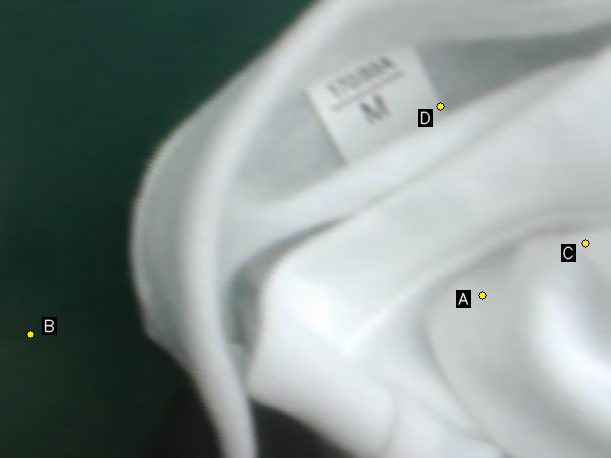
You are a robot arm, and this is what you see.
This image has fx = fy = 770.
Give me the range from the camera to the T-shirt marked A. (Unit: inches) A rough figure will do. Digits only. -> 4
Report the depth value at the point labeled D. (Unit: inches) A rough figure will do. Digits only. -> 4
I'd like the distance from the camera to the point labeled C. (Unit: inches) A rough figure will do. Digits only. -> 4
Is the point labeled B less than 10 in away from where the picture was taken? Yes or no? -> yes
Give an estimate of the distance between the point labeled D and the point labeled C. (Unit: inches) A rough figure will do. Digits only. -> 1
